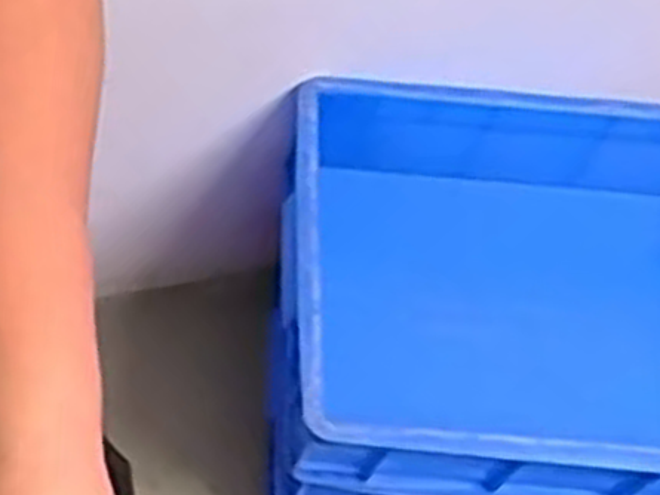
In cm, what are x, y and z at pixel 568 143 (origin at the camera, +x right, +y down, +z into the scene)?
(18.8, -8.7, 97.8)

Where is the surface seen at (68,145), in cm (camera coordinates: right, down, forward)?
(-7.6, -3.0, 31.2)

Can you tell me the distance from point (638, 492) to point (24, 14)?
0.692 m

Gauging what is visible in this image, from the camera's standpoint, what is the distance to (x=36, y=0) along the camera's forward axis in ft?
1.077

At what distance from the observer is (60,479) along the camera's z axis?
0.788 feet

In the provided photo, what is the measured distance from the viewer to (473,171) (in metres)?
0.990

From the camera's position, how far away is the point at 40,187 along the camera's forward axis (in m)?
0.294

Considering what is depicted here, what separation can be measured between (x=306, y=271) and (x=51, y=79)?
505mm

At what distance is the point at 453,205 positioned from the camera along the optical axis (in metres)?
1.012

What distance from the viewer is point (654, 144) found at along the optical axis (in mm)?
989

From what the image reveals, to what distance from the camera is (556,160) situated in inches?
39.05

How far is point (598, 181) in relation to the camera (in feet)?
3.340

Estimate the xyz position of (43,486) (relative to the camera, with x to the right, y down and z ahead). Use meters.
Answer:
(-0.063, 0.053, 0.236)

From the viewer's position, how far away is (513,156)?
982 millimetres
